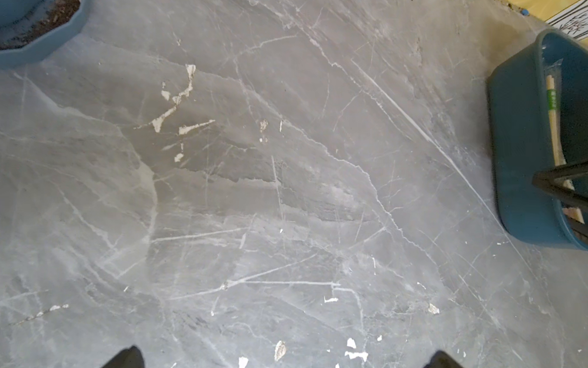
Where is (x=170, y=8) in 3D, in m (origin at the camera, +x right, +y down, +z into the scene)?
(-0.098, -0.129, 0.232)

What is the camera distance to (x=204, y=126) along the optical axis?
0.735 ft

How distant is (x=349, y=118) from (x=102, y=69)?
209mm

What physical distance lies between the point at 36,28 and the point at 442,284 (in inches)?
15.28

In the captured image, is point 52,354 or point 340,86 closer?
point 52,354

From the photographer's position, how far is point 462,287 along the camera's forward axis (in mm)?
313

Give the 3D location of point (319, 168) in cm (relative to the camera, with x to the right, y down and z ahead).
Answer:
(2.1, -1.2, 26.3)

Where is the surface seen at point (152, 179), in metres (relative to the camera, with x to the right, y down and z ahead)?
(-0.099, -0.003, 0.199)

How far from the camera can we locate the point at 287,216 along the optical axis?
240mm

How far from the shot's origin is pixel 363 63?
1.037 feet

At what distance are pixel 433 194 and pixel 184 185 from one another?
25.6 centimetres

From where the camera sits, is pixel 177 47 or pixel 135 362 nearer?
pixel 135 362

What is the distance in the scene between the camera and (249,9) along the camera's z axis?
0.873 ft

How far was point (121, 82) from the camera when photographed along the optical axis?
20.3 cm

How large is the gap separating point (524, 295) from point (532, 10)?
17.58 inches

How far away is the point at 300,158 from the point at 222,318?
0.445 feet

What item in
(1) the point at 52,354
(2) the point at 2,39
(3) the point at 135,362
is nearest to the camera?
(3) the point at 135,362

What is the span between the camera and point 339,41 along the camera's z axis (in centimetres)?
30.7

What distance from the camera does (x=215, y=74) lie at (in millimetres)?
237

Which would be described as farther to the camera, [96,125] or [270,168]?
[270,168]

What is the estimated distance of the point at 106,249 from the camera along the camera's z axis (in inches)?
6.98

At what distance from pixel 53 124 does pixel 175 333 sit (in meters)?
0.149

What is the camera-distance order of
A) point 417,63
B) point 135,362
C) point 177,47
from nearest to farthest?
1. point 135,362
2. point 177,47
3. point 417,63
